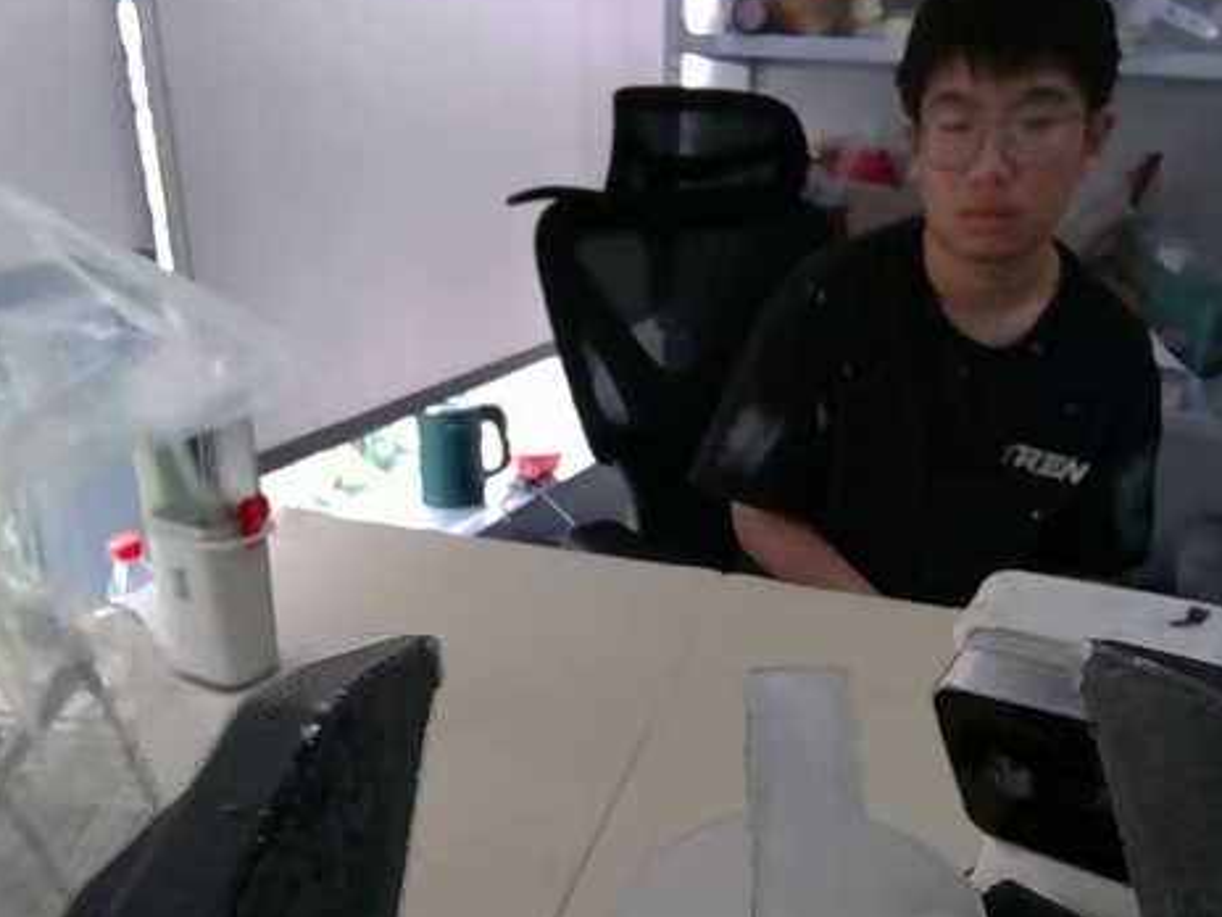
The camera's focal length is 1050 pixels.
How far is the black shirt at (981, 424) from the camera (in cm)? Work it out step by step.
True span ~ 44.2 cm
Opposite edges: (739, 372), (1154, 461)
Span in the image = sqrt((1154 - 739)**2 + (461 - 372)**2) = 424 px
Depth = focal length * true span / span in the image = 1050 * 44.2 / 424 = 109.5 cm
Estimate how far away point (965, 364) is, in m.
1.011
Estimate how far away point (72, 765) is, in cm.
34.8
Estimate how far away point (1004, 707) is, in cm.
16.4
